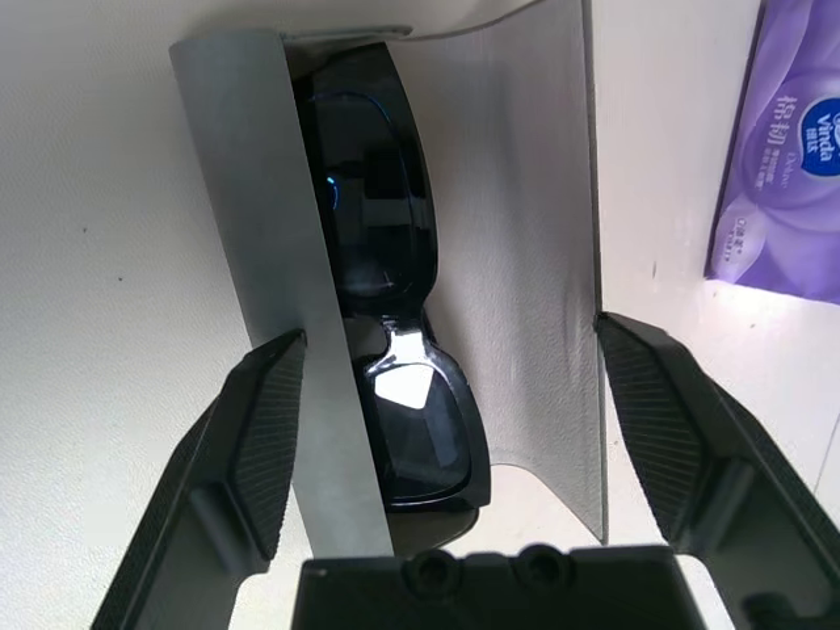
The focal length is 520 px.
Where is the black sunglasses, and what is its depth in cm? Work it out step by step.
Pixel: (395, 328)
Edges: (342, 54), (442, 508)
Apparent size = √((442 - 342)² + (508 - 54)²) = 465 px
Physical size ≈ 12.7 cm
Depth = focal length · physical size / apparent size = 520 · 12.7 / 465 = 14.2 cm
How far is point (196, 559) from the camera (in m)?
0.08
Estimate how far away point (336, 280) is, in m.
0.13
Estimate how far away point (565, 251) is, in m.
0.14
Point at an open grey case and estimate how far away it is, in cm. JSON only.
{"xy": [525, 236], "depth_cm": 15.4}
